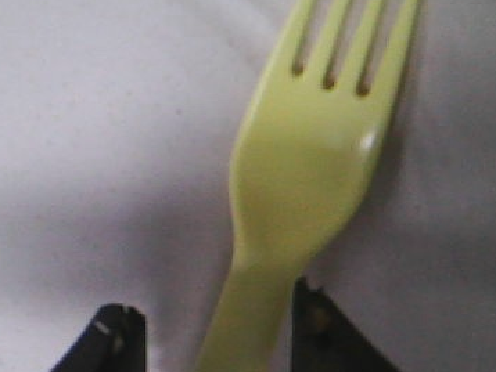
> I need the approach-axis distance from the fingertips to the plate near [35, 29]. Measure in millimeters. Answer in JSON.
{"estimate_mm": 37}
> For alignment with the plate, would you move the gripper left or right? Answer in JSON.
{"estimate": "left"}
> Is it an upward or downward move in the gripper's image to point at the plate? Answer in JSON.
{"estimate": "up"}
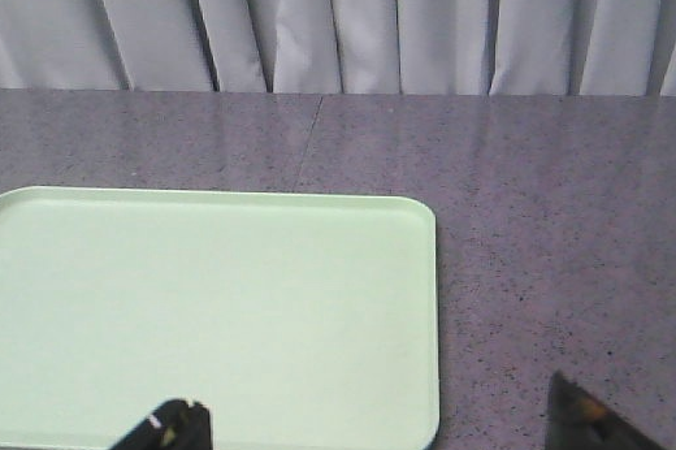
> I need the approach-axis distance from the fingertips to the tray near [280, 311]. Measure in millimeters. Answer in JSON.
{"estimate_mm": 303}
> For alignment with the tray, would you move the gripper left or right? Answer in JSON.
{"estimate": "left"}
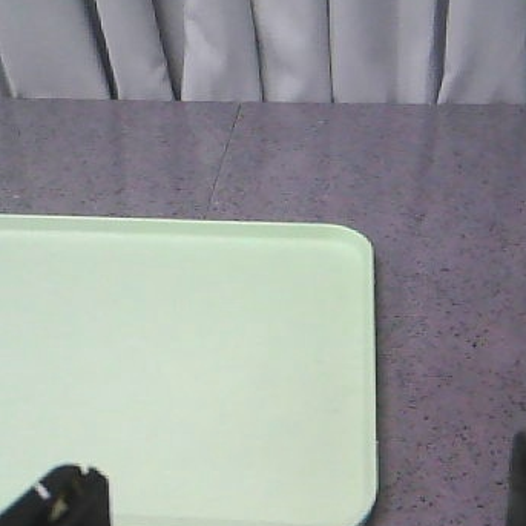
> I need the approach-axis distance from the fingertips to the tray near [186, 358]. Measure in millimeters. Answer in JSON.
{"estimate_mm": 303}
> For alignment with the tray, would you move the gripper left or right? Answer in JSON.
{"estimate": "left"}
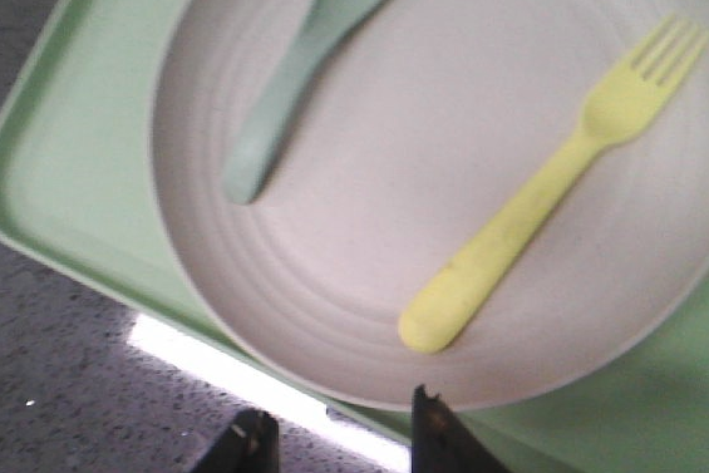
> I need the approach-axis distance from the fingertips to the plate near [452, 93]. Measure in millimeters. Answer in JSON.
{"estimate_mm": 173}
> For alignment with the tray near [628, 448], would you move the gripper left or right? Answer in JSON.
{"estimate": "right"}
